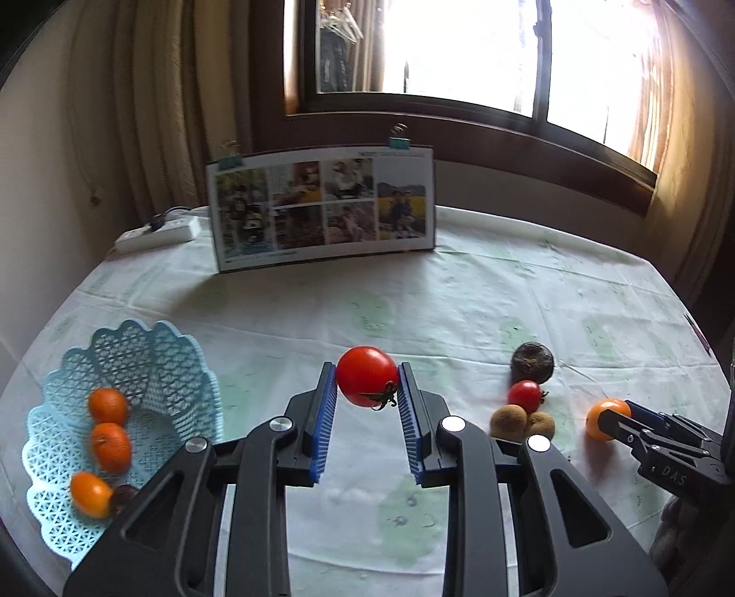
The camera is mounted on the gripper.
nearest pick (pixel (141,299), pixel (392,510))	Pixel (392,510).
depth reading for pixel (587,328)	26.3 cm.
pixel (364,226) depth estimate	35.1 cm.
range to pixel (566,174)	58.6 cm.
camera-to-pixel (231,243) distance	32.4 cm.
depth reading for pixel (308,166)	30.9 cm.
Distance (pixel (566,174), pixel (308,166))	72.0 cm.
